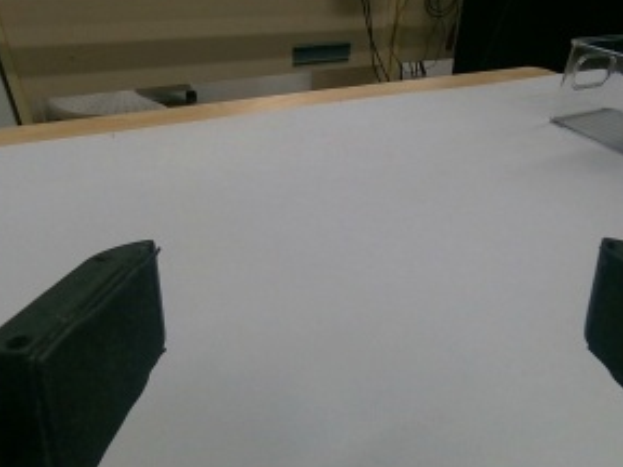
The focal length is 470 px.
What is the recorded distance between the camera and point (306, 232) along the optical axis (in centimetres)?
27.1

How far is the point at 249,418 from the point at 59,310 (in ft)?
0.390

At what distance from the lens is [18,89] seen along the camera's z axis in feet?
4.036

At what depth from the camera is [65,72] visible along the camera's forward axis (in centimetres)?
127.1

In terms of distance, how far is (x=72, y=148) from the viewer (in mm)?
349

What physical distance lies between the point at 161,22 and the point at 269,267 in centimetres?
127.9

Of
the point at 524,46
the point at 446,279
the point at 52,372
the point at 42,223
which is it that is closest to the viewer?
the point at 52,372

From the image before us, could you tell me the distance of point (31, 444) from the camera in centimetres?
5.9

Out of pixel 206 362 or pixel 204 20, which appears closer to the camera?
pixel 206 362

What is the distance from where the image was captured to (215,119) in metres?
0.407

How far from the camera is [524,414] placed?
0.175 meters

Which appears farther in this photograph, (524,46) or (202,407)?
(524,46)

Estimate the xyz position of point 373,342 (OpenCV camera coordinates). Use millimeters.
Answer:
(27, 47, 202)

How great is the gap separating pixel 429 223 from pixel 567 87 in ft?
0.796

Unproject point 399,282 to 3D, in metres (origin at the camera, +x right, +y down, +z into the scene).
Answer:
(0.045, 0.025, 0.237)

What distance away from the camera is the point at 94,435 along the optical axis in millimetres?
68

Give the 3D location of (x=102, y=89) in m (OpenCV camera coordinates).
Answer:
(-0.594, -0.410, 1.338)

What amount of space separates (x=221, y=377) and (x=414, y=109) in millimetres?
349

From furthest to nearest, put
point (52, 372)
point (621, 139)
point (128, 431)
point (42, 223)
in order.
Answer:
point (621, 139), point (42, 223), point (128, 431), point (52, 372)

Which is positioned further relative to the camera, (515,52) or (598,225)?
(515,52)

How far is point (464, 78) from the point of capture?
569mm

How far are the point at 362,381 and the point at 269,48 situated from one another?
4.750 feet

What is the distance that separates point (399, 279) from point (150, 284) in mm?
169
